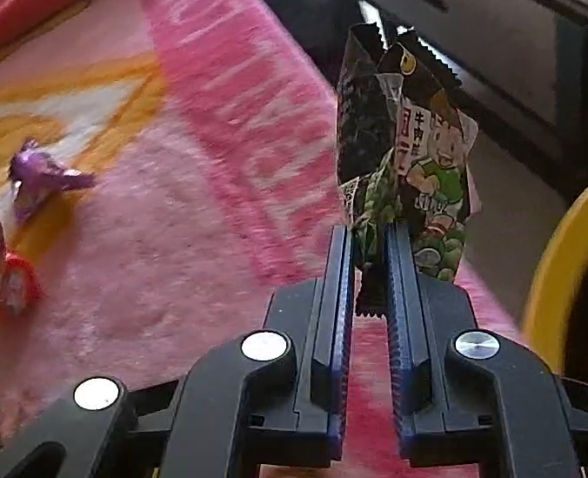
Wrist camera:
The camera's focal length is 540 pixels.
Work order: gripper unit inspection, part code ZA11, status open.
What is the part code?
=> The part code is ZA11.
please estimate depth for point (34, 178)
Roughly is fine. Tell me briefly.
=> Around 278 mm.
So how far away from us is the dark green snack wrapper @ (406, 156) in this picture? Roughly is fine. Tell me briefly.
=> Approximately 122 mm.
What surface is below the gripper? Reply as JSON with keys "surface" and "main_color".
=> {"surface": "patterned fabric", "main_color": "pink"}
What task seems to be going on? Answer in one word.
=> Cleanup
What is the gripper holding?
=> The gripper is holding a crumpled dark snack wrapper with green pictures on it.
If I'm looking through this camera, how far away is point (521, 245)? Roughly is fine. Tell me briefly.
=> I'd say 794 mm.
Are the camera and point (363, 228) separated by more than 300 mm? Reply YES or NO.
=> NO.
